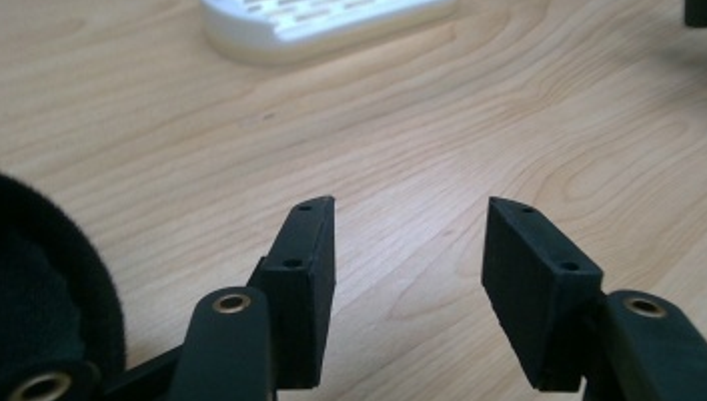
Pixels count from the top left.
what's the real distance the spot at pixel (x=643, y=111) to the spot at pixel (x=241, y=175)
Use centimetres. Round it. Roughly 21 cm
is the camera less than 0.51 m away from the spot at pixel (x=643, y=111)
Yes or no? Yes
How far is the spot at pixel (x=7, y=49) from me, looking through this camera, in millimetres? Roughly 215 mm
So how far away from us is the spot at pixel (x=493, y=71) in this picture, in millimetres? Roughly 240 mm
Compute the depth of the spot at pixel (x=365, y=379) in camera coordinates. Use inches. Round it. Roughly 5 in
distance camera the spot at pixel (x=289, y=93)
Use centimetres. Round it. Roughly 21 cm
